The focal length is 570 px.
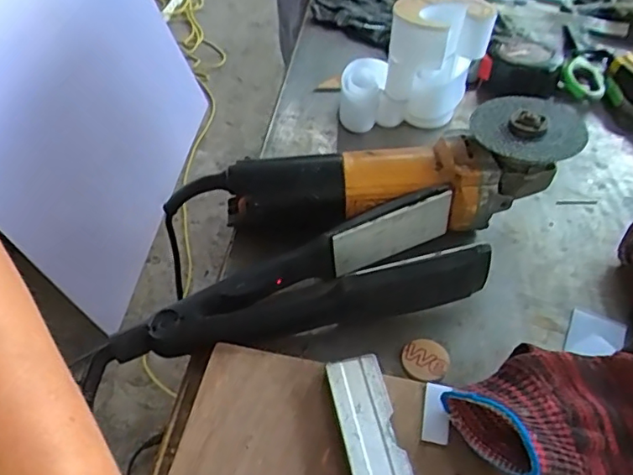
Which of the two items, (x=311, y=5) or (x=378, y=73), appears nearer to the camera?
(x=378, y=73)

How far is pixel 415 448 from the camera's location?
354 mm

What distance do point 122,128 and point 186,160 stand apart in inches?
7.30

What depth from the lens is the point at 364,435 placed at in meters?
0.34

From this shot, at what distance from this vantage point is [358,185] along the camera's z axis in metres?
0.46

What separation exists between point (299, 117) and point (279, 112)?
2.3cm

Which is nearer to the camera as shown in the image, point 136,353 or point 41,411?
point 41,411

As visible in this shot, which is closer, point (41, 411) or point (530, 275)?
point (41, 411)

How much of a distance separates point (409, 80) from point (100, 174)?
115.9 centimetres

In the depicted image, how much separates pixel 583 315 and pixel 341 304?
193mm

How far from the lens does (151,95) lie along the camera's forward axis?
152.9 cm

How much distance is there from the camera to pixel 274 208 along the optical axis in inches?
18.28

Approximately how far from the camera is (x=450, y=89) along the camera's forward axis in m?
0.54

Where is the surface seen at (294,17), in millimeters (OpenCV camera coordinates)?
(-48, -472, 1231)

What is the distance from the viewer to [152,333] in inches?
15.58

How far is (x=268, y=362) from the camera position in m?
0.39

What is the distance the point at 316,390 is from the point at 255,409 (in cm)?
4.1

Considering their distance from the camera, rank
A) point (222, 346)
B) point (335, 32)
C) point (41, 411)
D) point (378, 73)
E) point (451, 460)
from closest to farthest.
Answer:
point (41, 411) < point (451, 460) < point (222, 346) < point (378, 73) < point (335, 32)

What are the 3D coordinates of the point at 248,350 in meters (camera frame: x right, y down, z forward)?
(-0.046, 0.077, 0.391)

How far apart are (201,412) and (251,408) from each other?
0.03 m

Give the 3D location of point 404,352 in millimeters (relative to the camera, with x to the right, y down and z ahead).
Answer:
(63, 83, 414)

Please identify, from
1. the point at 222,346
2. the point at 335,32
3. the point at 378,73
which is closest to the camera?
the point at 222,346

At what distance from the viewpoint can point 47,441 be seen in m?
0.20
